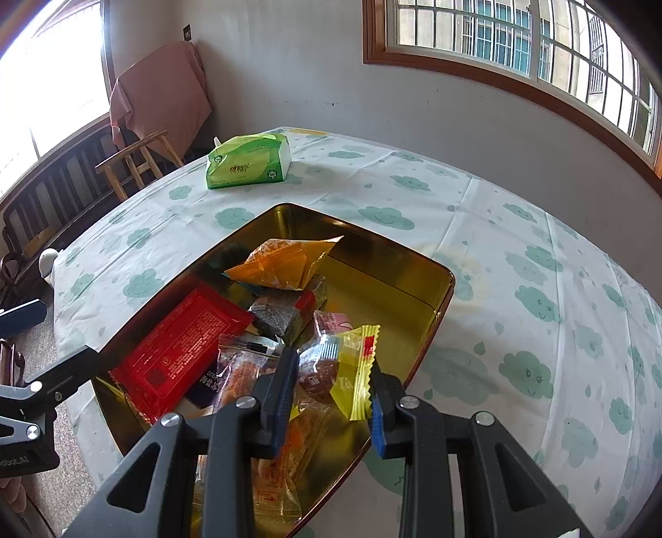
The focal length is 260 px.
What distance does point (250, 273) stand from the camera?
18.3 cm

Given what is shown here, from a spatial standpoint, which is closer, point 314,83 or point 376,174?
point 376,174

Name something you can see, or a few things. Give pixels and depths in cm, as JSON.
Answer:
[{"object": "tin", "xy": [439, 290], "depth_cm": 18.7}]

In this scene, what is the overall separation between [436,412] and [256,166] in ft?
1.262

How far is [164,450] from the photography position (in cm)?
4.9

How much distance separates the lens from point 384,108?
96.8cm

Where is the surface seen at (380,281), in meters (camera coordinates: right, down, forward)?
(0.050, -0.004, 0.230)

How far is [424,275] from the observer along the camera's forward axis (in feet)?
0.622

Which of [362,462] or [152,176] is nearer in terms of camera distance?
[362,462]

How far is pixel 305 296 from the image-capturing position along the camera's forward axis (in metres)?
0.188

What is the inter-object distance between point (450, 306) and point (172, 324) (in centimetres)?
23.1

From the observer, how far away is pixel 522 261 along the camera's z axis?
24.7 cm

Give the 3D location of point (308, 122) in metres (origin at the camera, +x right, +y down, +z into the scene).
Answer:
(-0.106, -0.965, 1.277)

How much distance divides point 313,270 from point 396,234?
13.9 centimetres

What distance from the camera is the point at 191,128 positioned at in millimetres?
1612

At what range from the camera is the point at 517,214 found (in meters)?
0.319

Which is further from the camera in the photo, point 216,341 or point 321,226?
point 321,226

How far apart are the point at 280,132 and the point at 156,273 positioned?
1.766 ft
